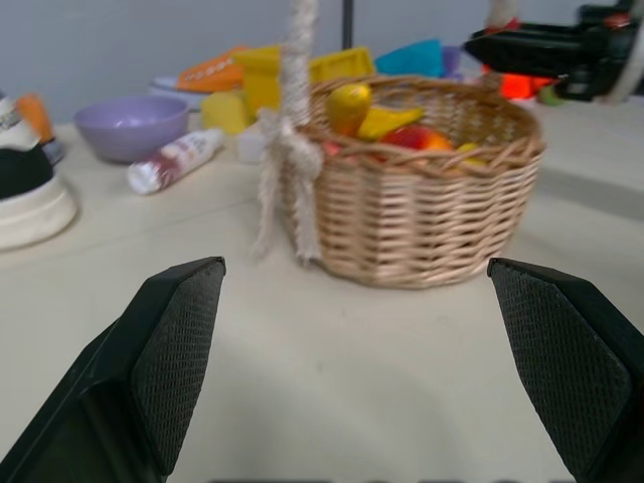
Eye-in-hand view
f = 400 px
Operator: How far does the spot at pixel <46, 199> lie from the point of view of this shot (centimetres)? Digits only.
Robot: 32.7
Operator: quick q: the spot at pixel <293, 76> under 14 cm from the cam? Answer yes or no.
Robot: No.
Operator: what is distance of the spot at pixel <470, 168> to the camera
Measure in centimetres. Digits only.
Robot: 22.7
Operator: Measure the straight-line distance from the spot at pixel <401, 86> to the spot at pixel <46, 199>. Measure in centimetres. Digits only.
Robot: 32.6
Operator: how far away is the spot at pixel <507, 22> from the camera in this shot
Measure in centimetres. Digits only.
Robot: 29.0
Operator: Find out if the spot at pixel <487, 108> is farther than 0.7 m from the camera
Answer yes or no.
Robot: No.
